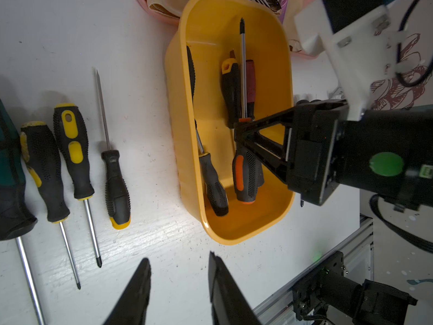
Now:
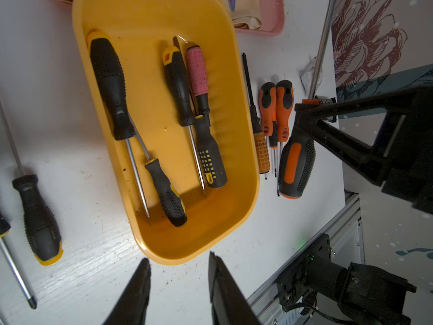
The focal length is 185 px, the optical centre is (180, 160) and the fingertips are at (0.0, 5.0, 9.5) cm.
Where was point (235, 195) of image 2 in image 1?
[270, 196]
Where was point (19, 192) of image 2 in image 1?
[105, 163]
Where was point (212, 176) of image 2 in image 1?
[251, 176]
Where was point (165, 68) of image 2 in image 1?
[222, 76]
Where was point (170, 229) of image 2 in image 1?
[214, 217]
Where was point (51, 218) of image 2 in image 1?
[126, 190]
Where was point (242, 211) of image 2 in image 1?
[279, 210]
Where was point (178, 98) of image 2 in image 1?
[229, 103]
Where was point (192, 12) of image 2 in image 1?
[255, 32]
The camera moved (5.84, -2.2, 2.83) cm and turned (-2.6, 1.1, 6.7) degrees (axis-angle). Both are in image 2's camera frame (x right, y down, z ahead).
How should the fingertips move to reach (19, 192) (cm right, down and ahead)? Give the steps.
Match in image 1: (105, 163)
Lens distortion: small
Corrected for the turn = (105, 163) rotated by (2.6, -1.1, -6.7) degrees = (101, 164)
Disparity in x = 101 − 19 = 82 px
Pixels from centre = 101 − 180 = -79 px
Depth = (focal length × move right − pixels from centre × move ahead) / disparity = (185 × 5.84 − (-79) × 2.83) / 82 = (1080.4 − (-223.57)) / 82 = 1303.97 / 82 = 15.9 cm
Right of the camera ≈ -13.9 cm
Down from the camera ≈ 2.6 cm
From the fingertips = (right, down, depth) − fingertips = (-13.9, 2.6, 15.9) − (0.0, 5.0, 9.5) = (-13.9, -2.4, 6.4) cm
Would closing now pinch that exact spot? no
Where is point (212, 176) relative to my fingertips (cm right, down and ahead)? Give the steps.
Match in image 1: (251, 176)
Lens distortion: small
Corrected for the turn = (251, 176) rotated by (2.6, -1.1, -6.7) degrees = (248, 159)
Disparity in x = 248 − 212 = 36 px
Pixels from centre = 248 − 180 = 68 px
Depth = (focal length × move right − pixels from centre × move ahead) / disparity = (185 × 5.84 − 68 × 2.83) / 36 = (1080.4 − 192.44) / 36 = 887.96 / 36 = 24.7 cm
Right of the camera = (x − centre x) × depth / focal length = (212 − 180) × 24.7 / 185 = 4.3 cm
Down from the camera = (y − centre y) × depth / focal length = (176 − 160) × 24.7 / 185 = 2.1 cm
From the fingertips = (right, down, depth) − fingertips = (4.3, 2.1, 24.7) − (0.0, 5.0, 9.5) = (4.3, -2.9, 15.2) cm
Would closing now pinch that exact spot? no
